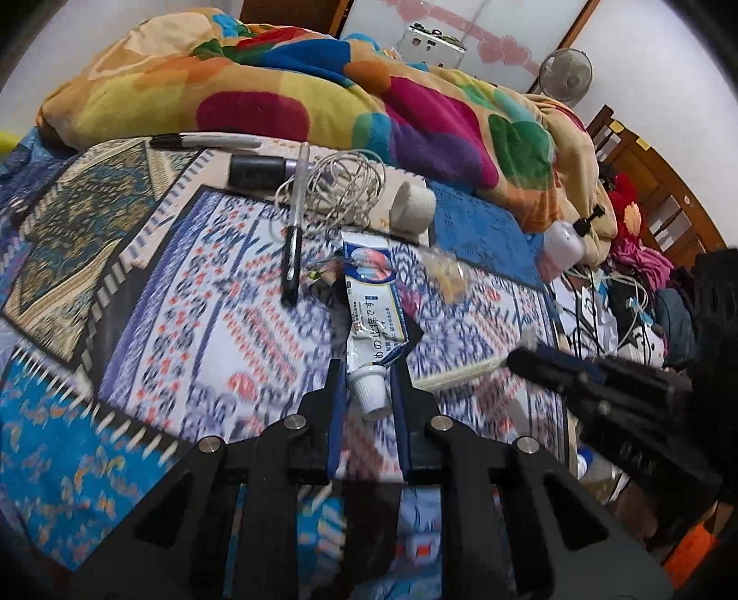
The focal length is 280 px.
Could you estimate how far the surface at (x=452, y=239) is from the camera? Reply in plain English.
Depth: 24.0 centimeters.
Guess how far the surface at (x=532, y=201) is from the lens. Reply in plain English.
Somewhere near 36.3 centimeters.
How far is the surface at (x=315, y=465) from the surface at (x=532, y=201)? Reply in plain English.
About 44.1 centimeters apart.
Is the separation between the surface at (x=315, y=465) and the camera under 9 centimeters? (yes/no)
yes
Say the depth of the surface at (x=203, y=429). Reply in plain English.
The camera is 11.0 centimeters from the surface at (x=203, y=429).
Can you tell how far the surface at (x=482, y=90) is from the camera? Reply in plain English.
36.9 centimeters, roughly.
